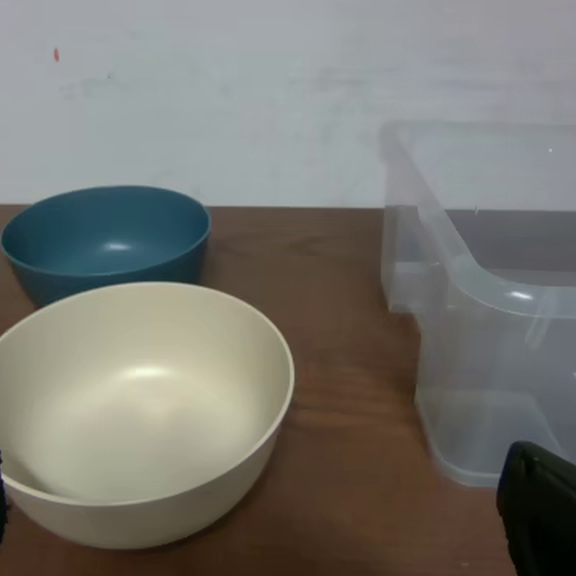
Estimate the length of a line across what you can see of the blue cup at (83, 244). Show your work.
Physical size ~ 15.9 cm
Opposite edges: (7, 256), (209, 225)
Size in the image = sqrt((209 - 7)**2 + (256 - 225)**2) = 204 px
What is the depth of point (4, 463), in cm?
25.6
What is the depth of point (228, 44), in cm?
51.2
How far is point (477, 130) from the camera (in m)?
0.420
